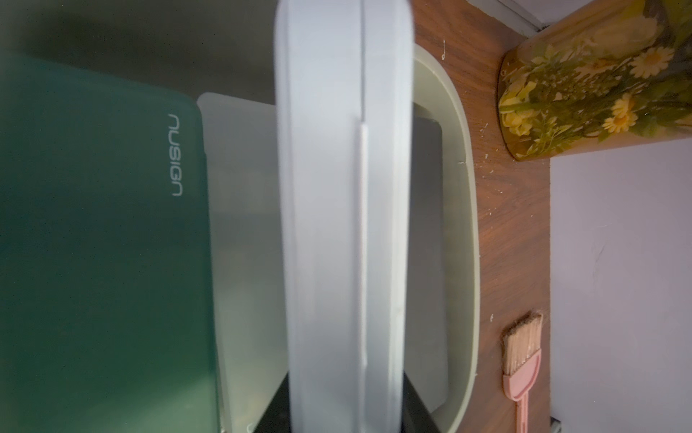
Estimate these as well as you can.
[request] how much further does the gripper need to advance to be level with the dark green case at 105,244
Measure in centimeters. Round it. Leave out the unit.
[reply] 1
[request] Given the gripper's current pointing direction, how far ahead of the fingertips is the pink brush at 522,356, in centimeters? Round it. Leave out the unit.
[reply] 20
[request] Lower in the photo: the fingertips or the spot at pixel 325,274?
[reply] The fingertips
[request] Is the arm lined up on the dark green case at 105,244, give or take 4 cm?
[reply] No
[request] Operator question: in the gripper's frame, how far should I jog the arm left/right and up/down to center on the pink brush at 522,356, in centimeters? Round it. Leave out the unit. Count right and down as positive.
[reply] [+29, +26]
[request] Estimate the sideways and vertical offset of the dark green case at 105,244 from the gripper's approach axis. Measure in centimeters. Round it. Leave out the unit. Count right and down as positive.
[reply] [-8, -5]
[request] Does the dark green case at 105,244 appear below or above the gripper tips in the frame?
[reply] Above
